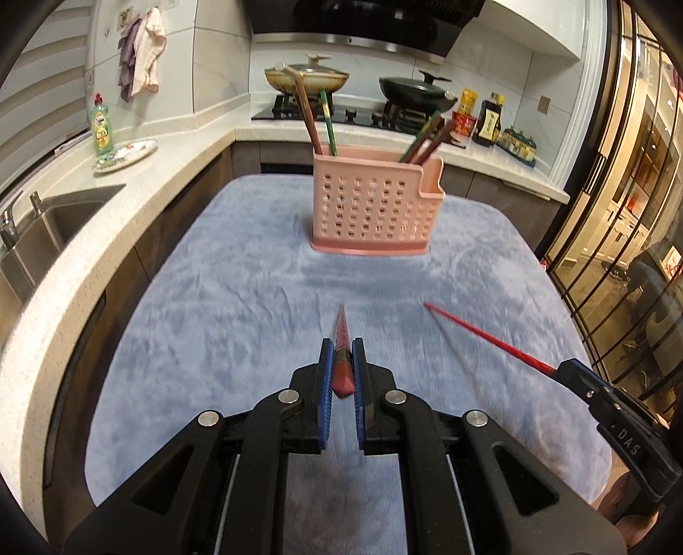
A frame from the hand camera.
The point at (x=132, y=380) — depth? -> 20.5 centimetres
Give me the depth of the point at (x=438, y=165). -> 34.8 centimetres
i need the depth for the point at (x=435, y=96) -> 72.1 centimetres
